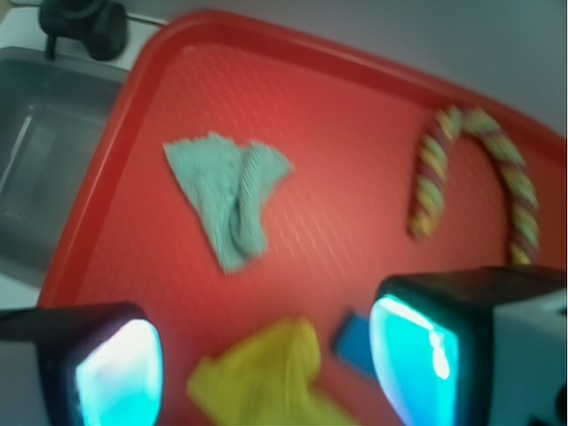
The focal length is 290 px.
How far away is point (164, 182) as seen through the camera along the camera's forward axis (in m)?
0.20

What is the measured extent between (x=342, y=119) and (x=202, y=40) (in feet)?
0.41

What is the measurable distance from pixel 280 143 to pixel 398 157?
0.09 m

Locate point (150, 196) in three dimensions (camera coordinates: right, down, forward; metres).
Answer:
(-0.083, -0.014, 0.202)

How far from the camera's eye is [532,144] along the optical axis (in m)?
0.22

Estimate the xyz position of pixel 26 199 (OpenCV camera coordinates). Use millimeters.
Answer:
(-202, -15, 228)

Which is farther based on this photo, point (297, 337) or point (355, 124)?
point (355, 124)

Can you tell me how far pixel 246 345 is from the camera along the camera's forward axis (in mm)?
182

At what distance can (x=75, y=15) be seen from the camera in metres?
0.18

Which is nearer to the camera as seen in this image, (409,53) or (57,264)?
(57,264)

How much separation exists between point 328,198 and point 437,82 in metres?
0.12

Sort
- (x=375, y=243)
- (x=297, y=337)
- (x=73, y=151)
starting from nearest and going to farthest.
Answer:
(x=297, y=337) → (x=375, y=243) → (x=73, y=151)

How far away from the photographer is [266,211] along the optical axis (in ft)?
0.67

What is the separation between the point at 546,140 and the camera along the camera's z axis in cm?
21.7

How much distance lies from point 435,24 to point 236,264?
0.21 m

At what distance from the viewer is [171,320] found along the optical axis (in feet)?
0.62

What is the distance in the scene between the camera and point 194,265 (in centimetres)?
19.5

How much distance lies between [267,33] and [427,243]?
19.4 centimetres

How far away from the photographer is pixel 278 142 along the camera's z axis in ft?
0.70

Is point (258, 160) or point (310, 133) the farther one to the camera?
point (310, 133)

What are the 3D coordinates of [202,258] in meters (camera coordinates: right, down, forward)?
(-0.045, 0.028, 0.196)

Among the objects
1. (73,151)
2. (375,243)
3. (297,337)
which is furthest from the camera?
(73,151)

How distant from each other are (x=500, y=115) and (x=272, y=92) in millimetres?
180
